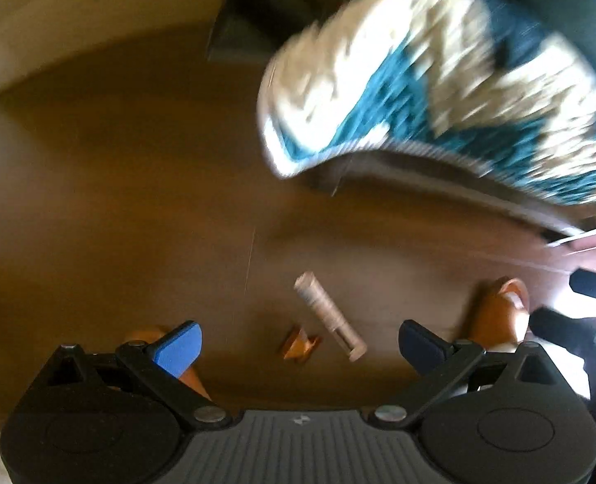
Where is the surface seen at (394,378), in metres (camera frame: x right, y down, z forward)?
(0.162, 0.230, 0.463)

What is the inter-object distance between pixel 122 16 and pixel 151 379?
2.446 ft

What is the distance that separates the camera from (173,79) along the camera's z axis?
1.694 ft

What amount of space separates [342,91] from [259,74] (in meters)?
0.43

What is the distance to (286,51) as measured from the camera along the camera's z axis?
0.18 metres

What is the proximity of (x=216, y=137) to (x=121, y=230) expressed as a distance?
23.1 centimetres

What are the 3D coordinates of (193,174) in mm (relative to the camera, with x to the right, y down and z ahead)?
(-177, -115, 490)

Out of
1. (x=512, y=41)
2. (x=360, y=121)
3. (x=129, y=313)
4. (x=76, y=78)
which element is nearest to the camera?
(x=512, y=41)

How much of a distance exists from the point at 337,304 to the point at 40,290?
1.807 feet

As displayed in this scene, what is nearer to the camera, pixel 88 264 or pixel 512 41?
pixel 512 41

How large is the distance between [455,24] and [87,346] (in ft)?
2.05

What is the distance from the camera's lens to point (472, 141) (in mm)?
249

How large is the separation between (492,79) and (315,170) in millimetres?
365

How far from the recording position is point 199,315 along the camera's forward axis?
45.2 cm

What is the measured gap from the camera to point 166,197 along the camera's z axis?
0.48 meters

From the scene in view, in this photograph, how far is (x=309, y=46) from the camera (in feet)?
0.55

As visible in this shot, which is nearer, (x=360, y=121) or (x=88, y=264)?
(x=360, y=121)

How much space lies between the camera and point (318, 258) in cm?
48.8

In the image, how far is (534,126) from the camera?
0.19 m

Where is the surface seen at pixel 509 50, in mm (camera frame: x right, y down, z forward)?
(139, -129, 138)

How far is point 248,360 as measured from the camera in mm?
448

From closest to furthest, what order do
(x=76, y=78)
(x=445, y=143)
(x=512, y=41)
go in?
(x=512, y=41), (x=445, y=143), (x=76, y=78)

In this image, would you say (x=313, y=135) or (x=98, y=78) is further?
(x=98, y=78)
